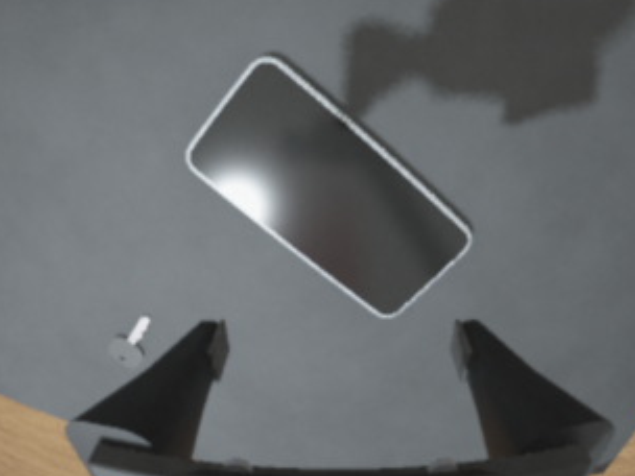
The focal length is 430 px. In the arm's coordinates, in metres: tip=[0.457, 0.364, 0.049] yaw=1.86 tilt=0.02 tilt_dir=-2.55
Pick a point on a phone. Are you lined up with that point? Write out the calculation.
Phone: at (326, 188)
Spot straight below the gripper: (341, 206)
Gap right in the image ≈ -0.008 m
Gap up in the image ≈ 0.010 m
Image right, in the arm's axes = (cos(yaw), sin(yaw)) = (cos(1.86), sin(1.86)) = (-0.285, 0.958)
Image up, in the arm's axes = (-sin(yaw), cos(yaw)) = (-0.958, -0.285)
Move = gap right × image right + gap up × image up = -0.008 × (-0.285, 0.958) + 0.010 × (-0.958, -0.285) = (-0.007, -0.011) m
New position = tip + move = (0.457, 0.364) + (-0.007, -0.011) = (0.450, 0.353) m
Length of the move = √((-0.007)² + (-0.011)²) = 0.013 m
Lined up (within 0.02 m)? 0.013 < 0.02, so yes
